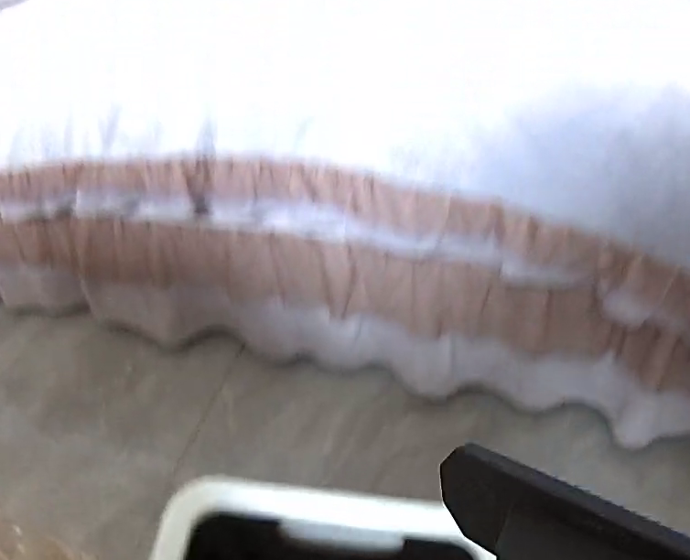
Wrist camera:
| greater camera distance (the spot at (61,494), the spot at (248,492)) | the spot at (61,494) |
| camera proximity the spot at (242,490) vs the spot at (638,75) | the spot at (242,490) |
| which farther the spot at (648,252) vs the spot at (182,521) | the spot at (648,252) |
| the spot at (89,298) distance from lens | 31.9 inches |
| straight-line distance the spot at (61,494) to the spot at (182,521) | 17.5 inches |
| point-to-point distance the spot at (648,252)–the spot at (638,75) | 6.3 inches |
